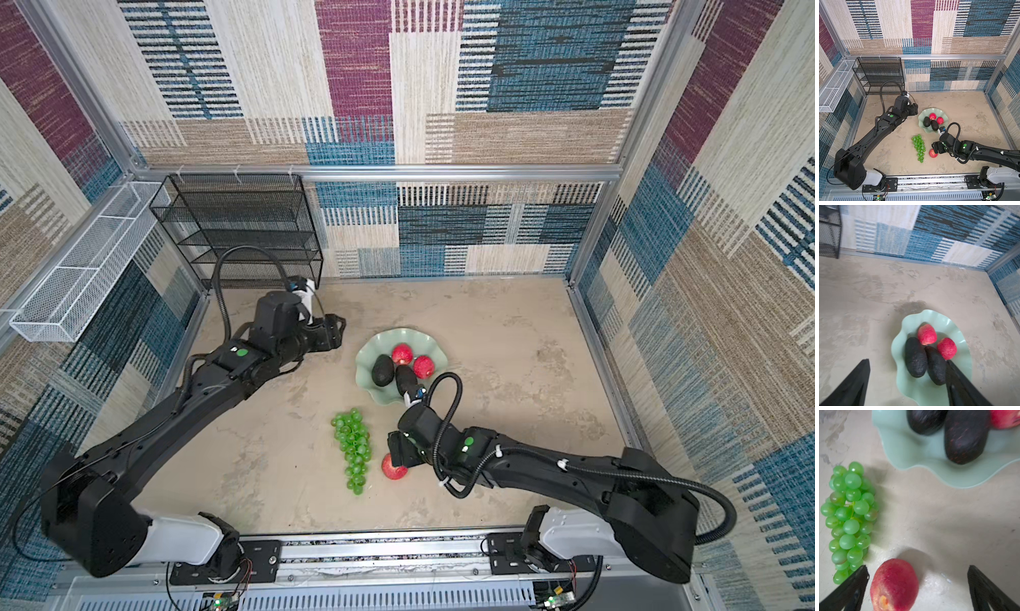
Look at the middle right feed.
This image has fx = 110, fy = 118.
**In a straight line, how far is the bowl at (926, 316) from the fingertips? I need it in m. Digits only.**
0.256

